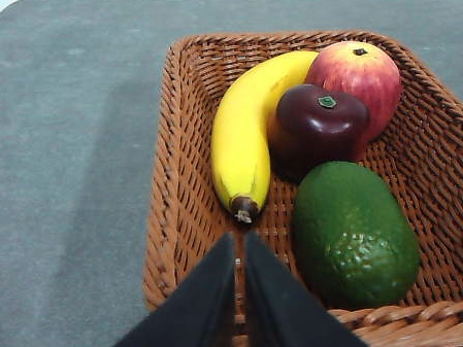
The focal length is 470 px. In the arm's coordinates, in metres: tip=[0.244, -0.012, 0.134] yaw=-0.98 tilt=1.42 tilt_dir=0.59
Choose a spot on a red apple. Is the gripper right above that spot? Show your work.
Red apple: pixel (360, 76)
Going straight down, the gripper lands: below the picture
Gap right in the picture ≈ 0.080 m
Gap up in the picture ≈ 0.203 m
Picture right, in the arm's axes = (cos(yaw), sin(yaw)) = (cos(-0.98), sin(-0.98)) = (0.557, -0.830)
Picture up, in the arm's axes = (-sin(yaw), cos(yaw)) = (0.830, 0.557)
Move = gap right × picture right + gap up × picture up = 0.080 × (0.557, -0.830) + 0.203 × (0.830, 0.557) = (0.213, 0.047) m
New position = tip + move = (0.244, -0.012) + (0.213, 0.047) = (0.457, 0.035) m
Length of the move = √(0.213² + 0.047²) = 0.218 m
Lined up (within 0.02 m)? 0.218 ≥ 0.02, so no
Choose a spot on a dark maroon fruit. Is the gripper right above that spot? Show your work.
Dark maroon fruit: pixel (321, 124)
Going straight down, the gripper lands: below the picture
Gap right in the picture ≈ 0.047 m
Gap up in the picture ≈ 0.151 m
Picture right, in the arm's axes = (cos(yaw), sin(yaw)) = (cos(-0.98), sin(-0.98)) = (0.557, -0.830)
Picture up, in the arm's axes = (-sin(yaw), cos(yaw)) = (0.830, 0.557)
Move = gap right × picture right + gap up × picture up = 0.047 × (0.557, -0.830) + 0.151 × (0.830, 0.557) = (0.152, 0.045) m
New position = tip + move = (0.244, -0.012) + (0.152, 0.045) = (0.396, 0.033) m
Length of the move = √(0.152² + 0.045²) = 0.159 m
Lined up (within 0.02 m)? 0.159 ≥ 0.02, so no
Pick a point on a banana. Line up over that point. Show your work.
Banana: pixel (247, 135)
Going straight down, the gripper lands: below the picture
Gap right in the picture ≈ 0.003 m
Gap up in the picture ≈ 0.158 m
Picture right, in the arm's axes = (cos(yaw), sin(yaw)) = (cos(-0.98), sin(-0.98)) = (0.557, -0.830)
Picture up, in the arm's axes = (-sin(yaw), cos(yaw)) = (0.830, 0.557)
Move = gap right × picture right + gap up × picture up = 0.003 × (0.557, -0.830) + 0.158 × (0.830, 0.557) = (0.133, 0.086) m
New position = tip + move = (0.244, -0.012) + (0.133, 0.086) = (0.377, 0.074) m
Length of the move = √(0.133² + 0.086²) = 0.158 m
Lined up before moving (within 0.02 m)? 0.158 ≥ 0.02, so no
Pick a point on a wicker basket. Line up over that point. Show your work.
Wicker basket: pixel (172, 195)
Going straight down, the gripper lands: below the picture
Gap right in the picture ≈ -0.034 m
Gap up in the picture ≈ 0.088 m
Picture right, in the arm's axes = (cos(yaw), sin(yaw)) = (cos(-0.98), sin(-0.98)) = (0.557, -0.830)
Picture up, in the arm's axes = (-sin(yaw), cos(yaw)) = (0.830, 0.557)
Move = gap right × picture right + gap up × picture up = -0.034 × (0.557, -0.830) + 0.088 × (0.830, 0.557) = (0.054, 0.077) m
New position = tip + move = (0.244, -0.012) + (0.054, 0.077) = (0.298, 0.065) m
Length of the move = √(0.054² + 0.077²) = 0.094 m
Lined up before moving (within 0.02 m)? 0.094 ≥ 0.02, so no
